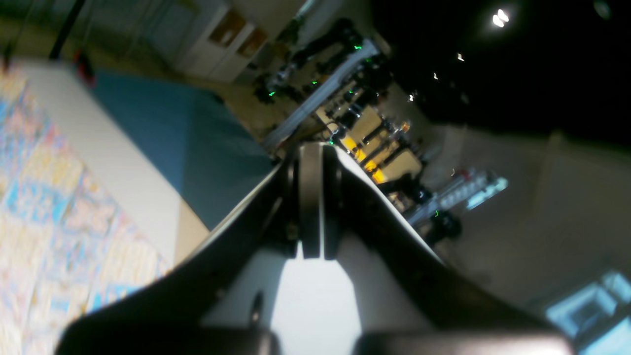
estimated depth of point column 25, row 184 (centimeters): 47.3
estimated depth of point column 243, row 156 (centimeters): 118.0
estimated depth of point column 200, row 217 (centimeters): 75.7
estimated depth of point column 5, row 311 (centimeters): 36.2
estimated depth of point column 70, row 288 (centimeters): 43.4
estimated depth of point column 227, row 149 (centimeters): 110.9
